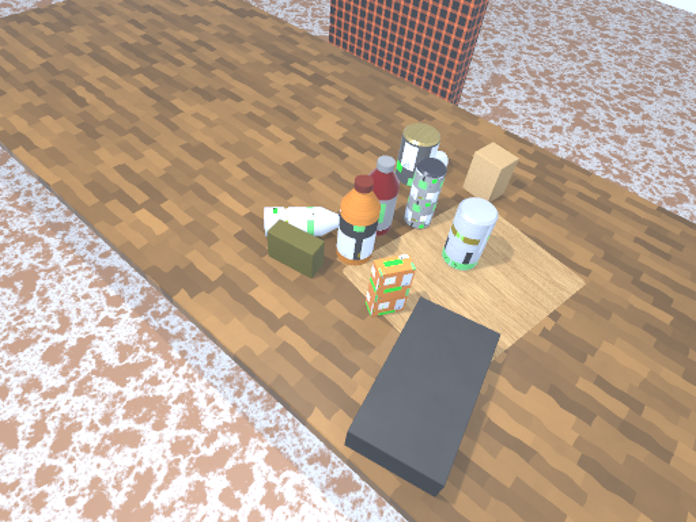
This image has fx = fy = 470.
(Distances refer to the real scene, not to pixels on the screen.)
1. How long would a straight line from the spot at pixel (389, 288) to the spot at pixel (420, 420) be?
About 20 centimetres
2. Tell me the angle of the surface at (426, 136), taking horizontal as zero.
About 2 deg
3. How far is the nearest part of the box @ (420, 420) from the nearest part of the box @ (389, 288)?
About 2 centimetres
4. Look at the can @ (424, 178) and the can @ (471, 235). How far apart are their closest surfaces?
About 5 centimetres
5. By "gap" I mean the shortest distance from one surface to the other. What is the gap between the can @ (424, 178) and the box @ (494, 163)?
About 12 centimetres
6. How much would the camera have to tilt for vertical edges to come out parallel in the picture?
About 50 deg
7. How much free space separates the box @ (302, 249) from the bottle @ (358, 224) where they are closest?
About 3 centimetres
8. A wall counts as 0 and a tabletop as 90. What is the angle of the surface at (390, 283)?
About 0 deg
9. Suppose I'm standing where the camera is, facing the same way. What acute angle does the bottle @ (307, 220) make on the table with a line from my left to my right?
About 6 deg
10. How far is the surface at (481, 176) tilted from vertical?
About 0 deg
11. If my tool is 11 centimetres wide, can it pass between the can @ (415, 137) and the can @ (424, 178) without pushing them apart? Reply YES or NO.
NO
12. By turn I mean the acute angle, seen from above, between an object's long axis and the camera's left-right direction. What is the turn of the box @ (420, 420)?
About 62 deg
